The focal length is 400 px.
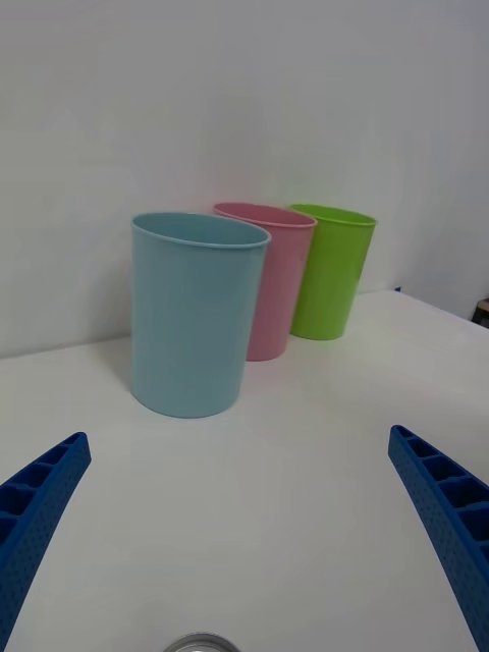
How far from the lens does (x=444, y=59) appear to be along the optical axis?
83.1 centimetres

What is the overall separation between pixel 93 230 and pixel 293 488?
432 mm

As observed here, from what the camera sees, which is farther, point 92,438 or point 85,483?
point 92,438

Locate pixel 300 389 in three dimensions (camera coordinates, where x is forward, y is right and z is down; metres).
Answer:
(0.595, 0.085, 0.092)

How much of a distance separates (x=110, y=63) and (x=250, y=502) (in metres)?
0.539

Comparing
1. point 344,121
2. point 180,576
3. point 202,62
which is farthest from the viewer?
point 344,121

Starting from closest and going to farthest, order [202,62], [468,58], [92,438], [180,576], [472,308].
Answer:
[180,576] → [92,438] → [202,62] → [468,58] → [472,308]

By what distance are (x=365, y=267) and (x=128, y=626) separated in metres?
0.885

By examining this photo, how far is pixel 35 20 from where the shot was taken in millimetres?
436

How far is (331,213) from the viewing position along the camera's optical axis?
794mm

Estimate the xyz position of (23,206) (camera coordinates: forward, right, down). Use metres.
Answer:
(0.505, -0.278, -0.155)

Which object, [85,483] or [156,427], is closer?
[85,483]

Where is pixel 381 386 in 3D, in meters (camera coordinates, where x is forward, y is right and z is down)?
(0.634, 0.220, 0.093)

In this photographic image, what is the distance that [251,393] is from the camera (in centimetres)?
57.0

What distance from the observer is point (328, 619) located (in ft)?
0.995

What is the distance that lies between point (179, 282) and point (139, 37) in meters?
0.334

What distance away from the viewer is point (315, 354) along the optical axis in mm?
708

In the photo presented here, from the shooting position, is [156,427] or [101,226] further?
[101,226]

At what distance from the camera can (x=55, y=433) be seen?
449 millimetres

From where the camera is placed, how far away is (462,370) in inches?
28.21

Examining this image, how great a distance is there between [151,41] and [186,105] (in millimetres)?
87

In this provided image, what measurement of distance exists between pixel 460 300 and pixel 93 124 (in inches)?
51.90

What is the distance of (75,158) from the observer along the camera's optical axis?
0.515 meters
